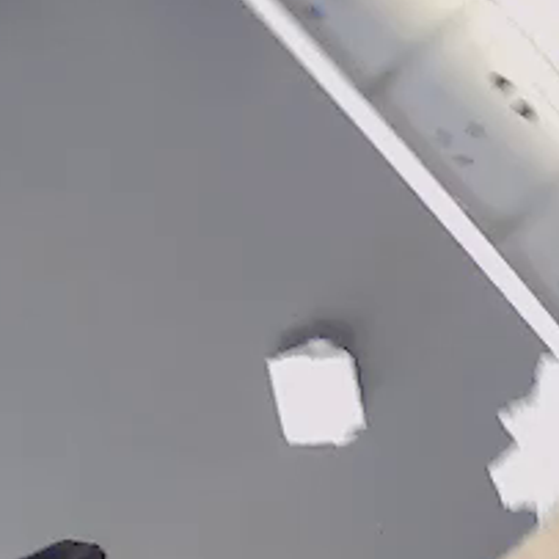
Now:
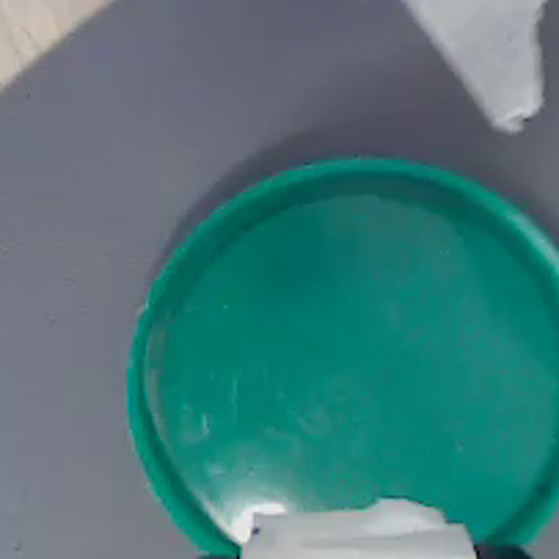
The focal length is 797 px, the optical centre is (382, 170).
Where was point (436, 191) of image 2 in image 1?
out of view
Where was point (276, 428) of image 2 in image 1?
out of view
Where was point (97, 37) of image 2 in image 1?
out of view
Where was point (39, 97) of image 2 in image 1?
out of view
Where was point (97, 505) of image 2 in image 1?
out of view
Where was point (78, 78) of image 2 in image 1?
out of view
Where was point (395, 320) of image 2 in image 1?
out of view
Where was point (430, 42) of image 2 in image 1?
out of view
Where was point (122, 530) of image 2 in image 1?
out of view
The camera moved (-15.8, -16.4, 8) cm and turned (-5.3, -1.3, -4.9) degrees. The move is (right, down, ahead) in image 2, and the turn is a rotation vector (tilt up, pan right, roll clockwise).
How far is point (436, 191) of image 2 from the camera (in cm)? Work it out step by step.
Same point in image 1: out of view, so can't triangulate
Estimated depth ≈ 13.7 cm
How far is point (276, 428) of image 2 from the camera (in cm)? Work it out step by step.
Same point in image 1: out of view, so can't triangulate
Estimated depth ≈ 13.2 cm
